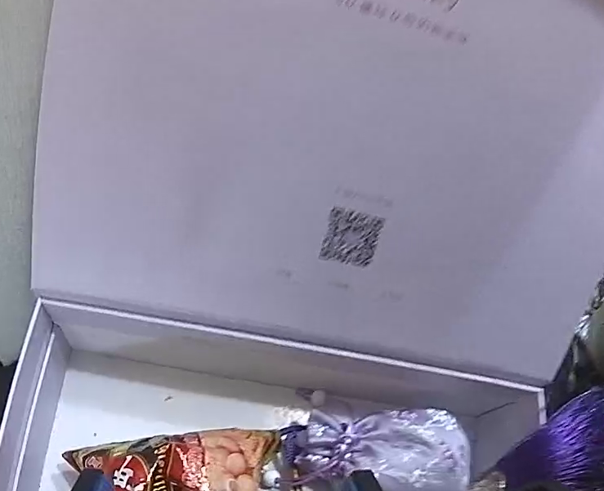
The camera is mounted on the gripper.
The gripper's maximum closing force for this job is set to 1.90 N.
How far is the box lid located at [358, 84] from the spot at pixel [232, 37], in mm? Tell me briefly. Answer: Approximately 41 mm.
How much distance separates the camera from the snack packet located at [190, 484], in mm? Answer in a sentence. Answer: The camera is 147 mm from the snack packet located at [190, 484].
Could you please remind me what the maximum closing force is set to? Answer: The maximum closing force is set to 1.90 N.
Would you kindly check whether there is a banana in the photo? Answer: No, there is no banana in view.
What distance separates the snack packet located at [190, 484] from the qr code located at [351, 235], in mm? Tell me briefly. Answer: 99 mm
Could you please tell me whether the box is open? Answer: Yes, the box is open.
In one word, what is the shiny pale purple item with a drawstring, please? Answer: Pouch
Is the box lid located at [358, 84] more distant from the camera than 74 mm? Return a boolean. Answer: True
